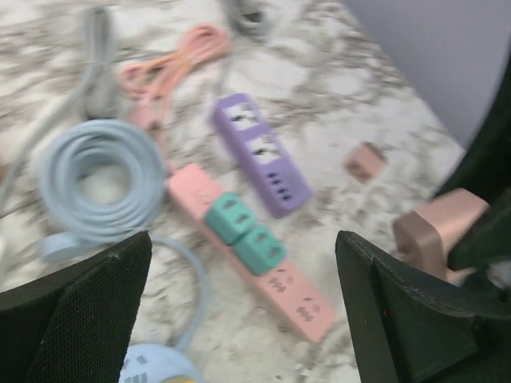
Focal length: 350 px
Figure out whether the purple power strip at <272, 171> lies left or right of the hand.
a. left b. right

b

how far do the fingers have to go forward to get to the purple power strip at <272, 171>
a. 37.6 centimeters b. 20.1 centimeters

b

